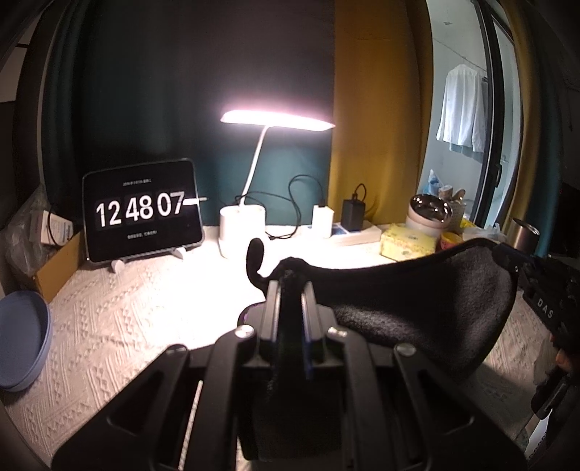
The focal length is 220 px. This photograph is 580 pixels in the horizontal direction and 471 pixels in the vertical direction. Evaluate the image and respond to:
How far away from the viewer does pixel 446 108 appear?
1372mm

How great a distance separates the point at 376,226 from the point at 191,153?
49.1 cm

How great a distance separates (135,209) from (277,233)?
1.028ft

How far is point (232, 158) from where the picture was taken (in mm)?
442

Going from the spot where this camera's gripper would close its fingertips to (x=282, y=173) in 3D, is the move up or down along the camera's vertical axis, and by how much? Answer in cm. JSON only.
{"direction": "up", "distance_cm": 16.7}

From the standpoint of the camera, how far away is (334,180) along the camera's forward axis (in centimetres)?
52.0

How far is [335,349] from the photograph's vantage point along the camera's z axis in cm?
7.3

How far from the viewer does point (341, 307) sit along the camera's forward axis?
0.444 feet

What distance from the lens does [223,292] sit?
0.321 meters

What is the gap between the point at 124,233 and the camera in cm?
33.8

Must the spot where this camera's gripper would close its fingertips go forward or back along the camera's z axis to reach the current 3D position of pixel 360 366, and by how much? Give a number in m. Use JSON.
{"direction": "back", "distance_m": 0.072}

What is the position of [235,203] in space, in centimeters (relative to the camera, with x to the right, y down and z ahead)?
(-11.5, -6.9, 47.5)

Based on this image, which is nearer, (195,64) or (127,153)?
(195,64)

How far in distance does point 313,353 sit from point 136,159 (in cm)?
49.9

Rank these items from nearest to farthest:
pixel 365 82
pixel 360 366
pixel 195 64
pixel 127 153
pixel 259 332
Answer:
1. pixel 360 366
2. pixel 259 332
3. pixel 195 64
4. pixel 127 153
5. pixel 365 82

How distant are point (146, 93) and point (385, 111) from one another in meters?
0.524

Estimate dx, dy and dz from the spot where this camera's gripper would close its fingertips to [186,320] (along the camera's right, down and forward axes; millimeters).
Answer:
(-137, 80, 129)

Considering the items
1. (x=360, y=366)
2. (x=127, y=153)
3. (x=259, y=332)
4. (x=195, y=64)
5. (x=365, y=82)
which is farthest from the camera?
(x=365, y=82)

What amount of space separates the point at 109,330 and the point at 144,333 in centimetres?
5.8

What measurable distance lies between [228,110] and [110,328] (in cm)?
43.5

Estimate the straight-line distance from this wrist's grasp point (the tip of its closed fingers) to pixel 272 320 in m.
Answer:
0.046

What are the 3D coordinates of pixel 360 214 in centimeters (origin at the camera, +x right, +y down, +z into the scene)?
(16.2, -4.5, 48.2)

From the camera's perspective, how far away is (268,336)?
0.075 m

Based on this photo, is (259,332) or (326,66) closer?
(259,332)

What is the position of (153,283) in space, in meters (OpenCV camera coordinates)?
(-0.221, 0.080, 0.312)

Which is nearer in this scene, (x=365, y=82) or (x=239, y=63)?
(x=239, y=63)

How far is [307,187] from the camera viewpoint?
49.3cm
